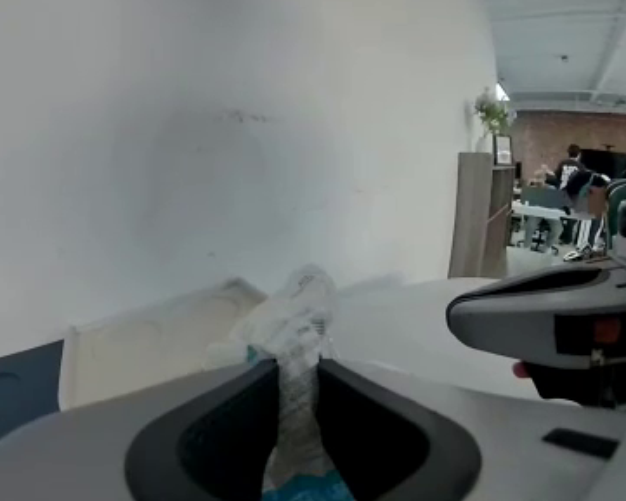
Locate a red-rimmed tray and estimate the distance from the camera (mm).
I'd need a view that shows the red-rimmed tray, and this one doesn't.
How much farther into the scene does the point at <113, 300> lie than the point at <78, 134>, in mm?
65 mm
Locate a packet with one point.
<302, 318>
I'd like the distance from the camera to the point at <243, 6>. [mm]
280 mm
